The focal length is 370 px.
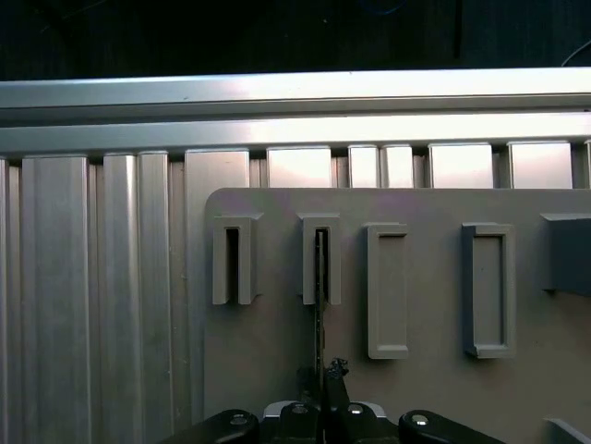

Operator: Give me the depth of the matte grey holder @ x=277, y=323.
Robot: I'd say 17.0 centimetres.
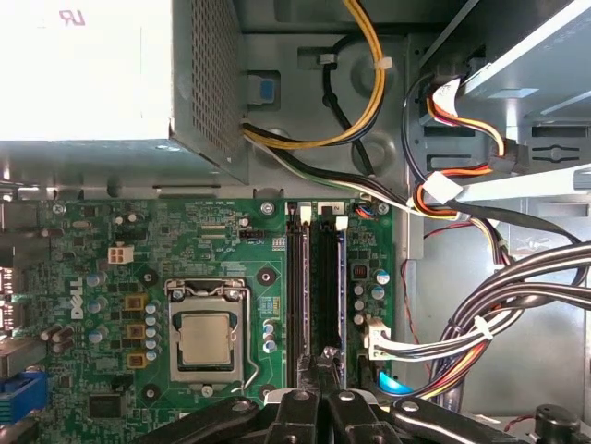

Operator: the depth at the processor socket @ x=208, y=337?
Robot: Depth: 22.8 centimetres.
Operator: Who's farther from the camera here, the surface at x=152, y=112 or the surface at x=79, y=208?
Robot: The more distant is the surface at x=79, y=208.
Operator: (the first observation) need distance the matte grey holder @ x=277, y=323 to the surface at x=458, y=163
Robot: The distance is about 11.6 centimetres.
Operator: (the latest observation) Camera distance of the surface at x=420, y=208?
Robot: Roughly 21.1 centimetres from the viewpoint.
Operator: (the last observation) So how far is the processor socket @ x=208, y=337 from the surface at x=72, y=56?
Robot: Close to 17.8 centimetres.
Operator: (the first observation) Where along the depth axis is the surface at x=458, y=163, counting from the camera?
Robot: Estimated at 17.8 centimetres.
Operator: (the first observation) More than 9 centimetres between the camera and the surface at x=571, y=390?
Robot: Yes
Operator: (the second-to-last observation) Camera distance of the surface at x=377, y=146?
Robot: Its depth is about 18.0 centimetres.
